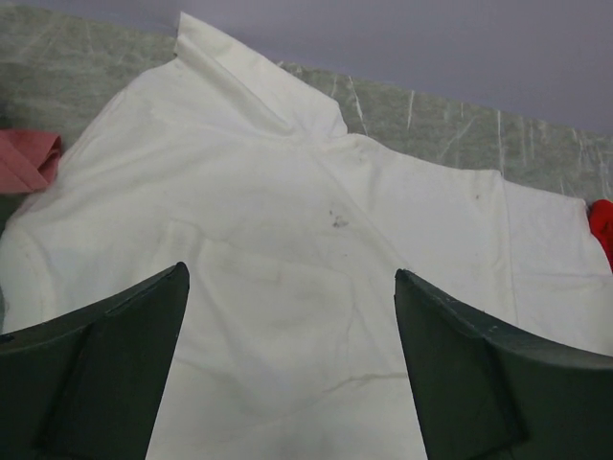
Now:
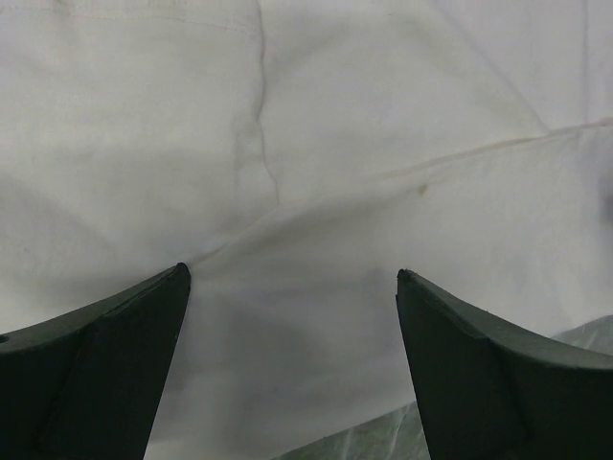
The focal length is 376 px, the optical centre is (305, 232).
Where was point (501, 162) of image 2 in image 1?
out of view
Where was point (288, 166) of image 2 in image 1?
out of view
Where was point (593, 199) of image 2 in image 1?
out of view
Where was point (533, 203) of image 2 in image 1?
out of view
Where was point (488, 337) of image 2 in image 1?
on the gripper
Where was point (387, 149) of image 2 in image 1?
out of view
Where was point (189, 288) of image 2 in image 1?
on the gripper
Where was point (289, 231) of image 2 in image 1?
out of view
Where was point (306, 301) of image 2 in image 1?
out of view
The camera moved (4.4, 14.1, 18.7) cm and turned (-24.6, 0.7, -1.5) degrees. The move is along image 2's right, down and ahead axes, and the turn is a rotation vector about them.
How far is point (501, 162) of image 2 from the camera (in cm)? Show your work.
In image 1: out of view, so can't triangulate
Depth ≈ 21.2 cm
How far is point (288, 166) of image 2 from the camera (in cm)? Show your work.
In image 1: out of view, so can't triangulate
Depth ≈ 16.7 cm
